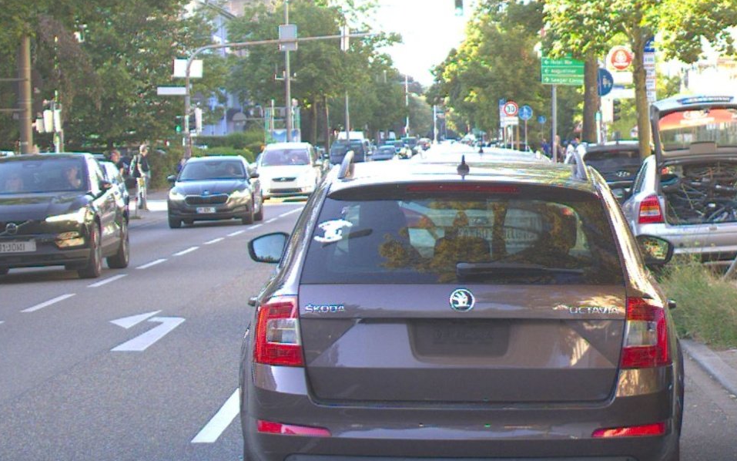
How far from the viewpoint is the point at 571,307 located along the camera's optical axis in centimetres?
941

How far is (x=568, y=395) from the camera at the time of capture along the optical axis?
946cm

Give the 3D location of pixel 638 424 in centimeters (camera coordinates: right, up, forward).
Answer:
(97, -69, 942)

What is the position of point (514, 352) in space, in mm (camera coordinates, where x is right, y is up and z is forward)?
(521, -434, 9423)

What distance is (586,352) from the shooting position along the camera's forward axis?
9476mm

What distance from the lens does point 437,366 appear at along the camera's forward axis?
9482 millimetres

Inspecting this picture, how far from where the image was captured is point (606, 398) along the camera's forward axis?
947 centimetres

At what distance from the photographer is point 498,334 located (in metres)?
9.38

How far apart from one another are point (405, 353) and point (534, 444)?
0.56 m

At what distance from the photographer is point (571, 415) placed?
30.9 ft

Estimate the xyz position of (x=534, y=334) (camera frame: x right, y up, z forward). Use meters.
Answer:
(0.59, -0.37, 9.42)

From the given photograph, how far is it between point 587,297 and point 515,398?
44 centimetres

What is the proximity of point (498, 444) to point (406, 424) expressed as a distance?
346 millimetres

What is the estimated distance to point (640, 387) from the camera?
31.1 ft

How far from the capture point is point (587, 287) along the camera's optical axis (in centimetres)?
954

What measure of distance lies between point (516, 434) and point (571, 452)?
0.21 metres
